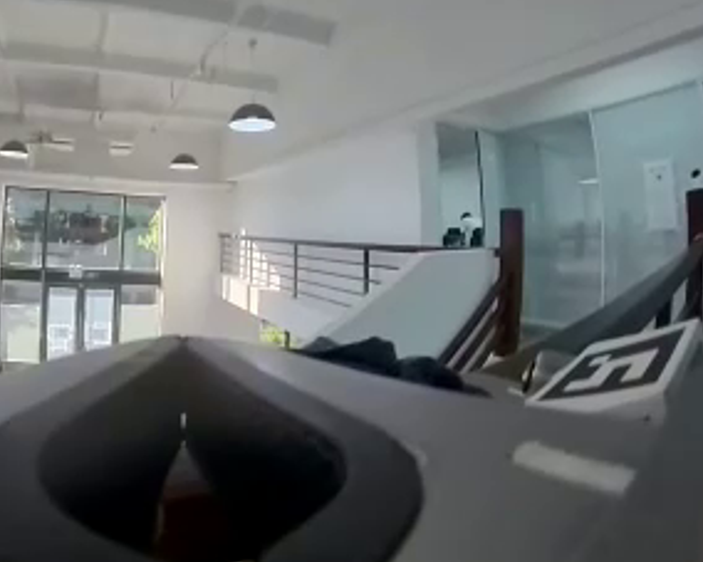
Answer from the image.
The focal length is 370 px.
Query: Is it more than 6 meters from the camera to point (414, 11)? Return JSON.
Result: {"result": false}
Query: From this vantage point, how far off is point (342, 144), in m? Return JSON.
Result: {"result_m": 3.49}
Query: Estimate how far from the lens point (142, 16) is. Answer in m. Return JSON.
Result: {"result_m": 2.35}
Query: At what distance from the camera does point (523, 191) appear, in m? Return JSON.
Result: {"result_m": 3.94}
Query: Estimate how far from the lens point (58, 50) is. Answer in m. Return JSON.
Result: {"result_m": 2.45}
Query: Distance of point (13, 261) from the lens, in m? Return JSON.
Result: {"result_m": 4.04}
